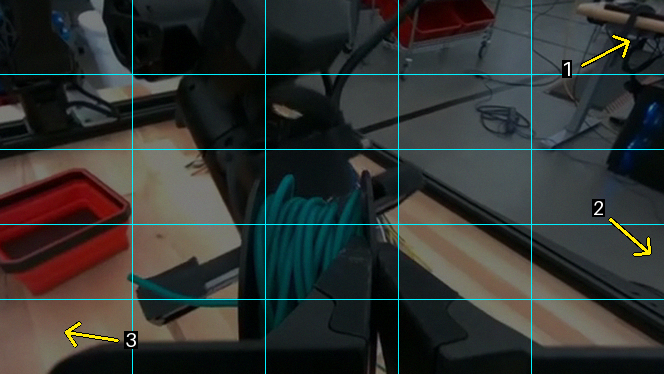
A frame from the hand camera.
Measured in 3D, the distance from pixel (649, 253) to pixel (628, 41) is 45 inches.
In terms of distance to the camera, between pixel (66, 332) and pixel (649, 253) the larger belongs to pixel (649, 253).
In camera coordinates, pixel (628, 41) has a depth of 82 inches.
